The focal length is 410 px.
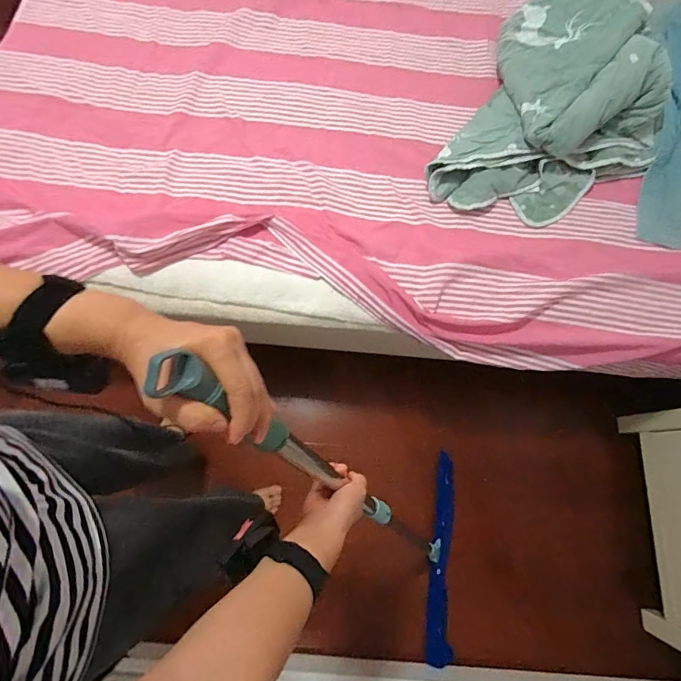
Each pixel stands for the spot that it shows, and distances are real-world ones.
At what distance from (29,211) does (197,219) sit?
0.35m

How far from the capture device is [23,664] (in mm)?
329

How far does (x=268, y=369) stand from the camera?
1232 millimetres

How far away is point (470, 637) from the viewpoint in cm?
116.1

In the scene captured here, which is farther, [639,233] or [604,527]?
[604,527]

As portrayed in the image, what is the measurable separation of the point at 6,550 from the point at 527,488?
1.34 meters

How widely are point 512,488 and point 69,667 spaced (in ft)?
4.07

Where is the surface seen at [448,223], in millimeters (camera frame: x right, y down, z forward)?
(234, -255, 867)

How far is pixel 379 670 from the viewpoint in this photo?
1.09 meters

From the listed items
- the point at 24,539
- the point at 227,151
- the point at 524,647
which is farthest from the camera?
the point at 524,647

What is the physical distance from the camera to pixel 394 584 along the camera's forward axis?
3.555 feet

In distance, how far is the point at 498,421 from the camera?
1.38 metres

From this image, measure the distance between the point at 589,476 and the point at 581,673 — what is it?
0.52 m

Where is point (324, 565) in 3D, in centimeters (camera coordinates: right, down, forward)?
(-1.5, 23.5, 44.0)

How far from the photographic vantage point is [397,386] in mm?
1377

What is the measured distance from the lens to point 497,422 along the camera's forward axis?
137.9cm

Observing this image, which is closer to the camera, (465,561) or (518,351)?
(518,351)

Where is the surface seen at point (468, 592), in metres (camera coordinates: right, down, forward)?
(0.378, 0.736, 1.218)

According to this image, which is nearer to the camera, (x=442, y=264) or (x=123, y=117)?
(x=442, y=264)

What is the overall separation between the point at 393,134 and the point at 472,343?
528 millimetres

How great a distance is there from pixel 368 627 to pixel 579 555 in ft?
2.18

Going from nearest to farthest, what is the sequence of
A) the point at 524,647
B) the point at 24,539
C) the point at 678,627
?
the point at 24,539 → the point at 678,627 → the point at 524,647

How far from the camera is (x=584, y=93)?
0.78 metres
